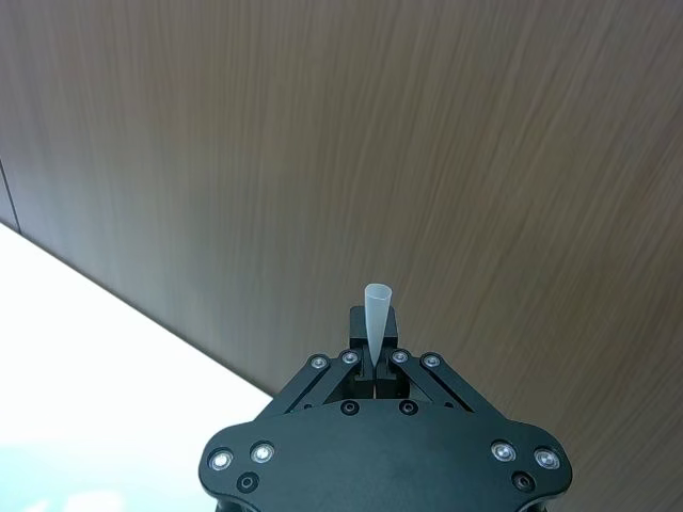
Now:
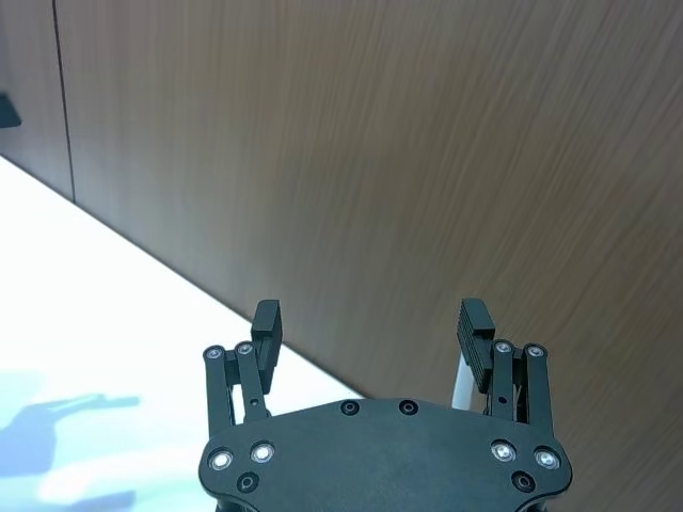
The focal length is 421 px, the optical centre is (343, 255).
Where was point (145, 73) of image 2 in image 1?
[58, 103]
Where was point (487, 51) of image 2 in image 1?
[358, 77]
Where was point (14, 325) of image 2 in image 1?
out of view
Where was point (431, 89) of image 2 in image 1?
[313, 115]
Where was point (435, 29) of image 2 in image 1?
[308, 56]
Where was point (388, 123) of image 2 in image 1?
[280, 150]
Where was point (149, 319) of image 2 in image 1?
[87, 349]
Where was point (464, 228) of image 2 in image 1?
[363, 252]
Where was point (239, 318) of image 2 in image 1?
[180, 340]
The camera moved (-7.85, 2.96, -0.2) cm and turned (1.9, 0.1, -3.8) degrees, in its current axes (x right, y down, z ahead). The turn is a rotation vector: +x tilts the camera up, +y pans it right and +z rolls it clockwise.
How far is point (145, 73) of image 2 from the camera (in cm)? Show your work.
In image 1: (58, 103)
Lens distortion: small
Corrected for the turn = (58, 103) rotated by (-1.9, -0.1, 3.8) degrees = (70, 100)
Disparity in x = 70 - 145 = -75 px
Pixels from centre = 70 - 343 = -273 px
Depth = (focal length · move right - pixels from centre · move ahead) / disparity = (421 · (-7.85) - (-273) · (-0.2)) / (-75) = (-3304.85 - 54.6) / (-75) = -3359.45 / (-75) = 44.8 cm
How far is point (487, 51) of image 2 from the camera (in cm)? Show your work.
In image 1: (358, 77)
Lens distortion: small
Corrected for the turn = (358, 77) rotated by (-1.9, -0.1, 3.8) degrees = (368, 95)
Disparity in x = 368 - 487 = -119 px
Pixels from centre = 368 - 343 = 25 px
Depth = (focal length · move right - pixels from centre · move ahead) / disparity = (421 · (-7.85) - 25 · (-0.2)) / (-119) = (-3304.85 - (-5)) / (-119) = -3299.85 / (-119) = 27.7 cm
